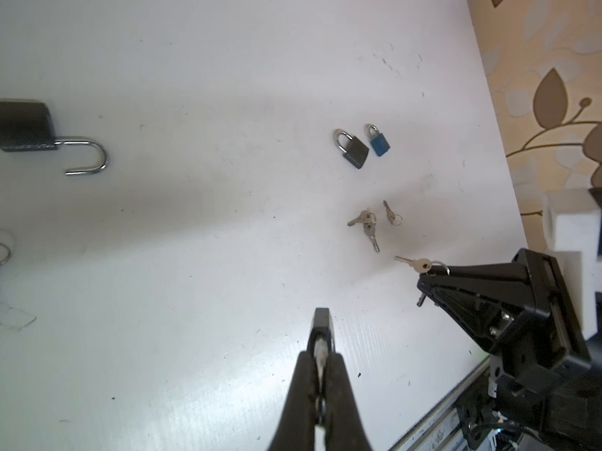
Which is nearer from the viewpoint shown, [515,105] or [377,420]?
[377,420]

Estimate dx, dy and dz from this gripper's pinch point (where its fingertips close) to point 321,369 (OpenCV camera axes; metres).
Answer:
(0.000, -0.005, -0.009)

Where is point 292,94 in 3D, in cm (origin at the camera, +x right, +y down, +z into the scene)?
(-0.9, -15.1, 31.1)

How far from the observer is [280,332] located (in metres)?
0.267

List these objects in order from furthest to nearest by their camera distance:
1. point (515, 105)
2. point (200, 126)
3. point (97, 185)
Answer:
point (515, 105)
point (200, 126)
point (97, 185)

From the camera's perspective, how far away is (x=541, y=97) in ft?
1.645

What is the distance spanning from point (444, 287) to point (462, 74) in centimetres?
48.6

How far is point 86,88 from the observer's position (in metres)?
0.228

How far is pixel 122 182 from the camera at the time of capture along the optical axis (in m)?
0.229

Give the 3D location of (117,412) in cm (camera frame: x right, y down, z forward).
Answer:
(-14.1, 13.6, 20.8)

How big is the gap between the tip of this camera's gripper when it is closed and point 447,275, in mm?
172

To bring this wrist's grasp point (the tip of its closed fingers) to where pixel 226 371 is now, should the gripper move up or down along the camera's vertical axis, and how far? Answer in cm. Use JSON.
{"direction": "down", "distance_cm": 7.7}

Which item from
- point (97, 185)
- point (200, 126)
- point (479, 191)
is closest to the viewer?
point (97, 185)

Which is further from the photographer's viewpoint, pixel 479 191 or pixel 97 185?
pixel 479 191

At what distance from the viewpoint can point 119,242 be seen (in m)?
0.223

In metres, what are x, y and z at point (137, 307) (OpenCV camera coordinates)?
(-0.135, 0.064, 0.222)

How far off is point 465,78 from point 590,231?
1.617 feet

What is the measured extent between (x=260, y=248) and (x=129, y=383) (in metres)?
0.145

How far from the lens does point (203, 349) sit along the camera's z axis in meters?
0.237

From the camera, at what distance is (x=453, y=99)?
1.512 feet

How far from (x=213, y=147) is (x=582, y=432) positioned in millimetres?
516

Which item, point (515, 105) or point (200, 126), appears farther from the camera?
point (515, 105)

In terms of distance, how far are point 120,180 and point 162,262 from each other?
0.244 ft

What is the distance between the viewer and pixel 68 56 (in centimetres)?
22.6

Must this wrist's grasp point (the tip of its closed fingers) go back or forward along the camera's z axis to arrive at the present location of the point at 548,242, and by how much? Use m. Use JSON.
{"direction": "forward", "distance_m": 0.059}

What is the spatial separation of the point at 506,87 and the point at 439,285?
2.013ft

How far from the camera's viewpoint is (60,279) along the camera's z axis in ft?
0.674
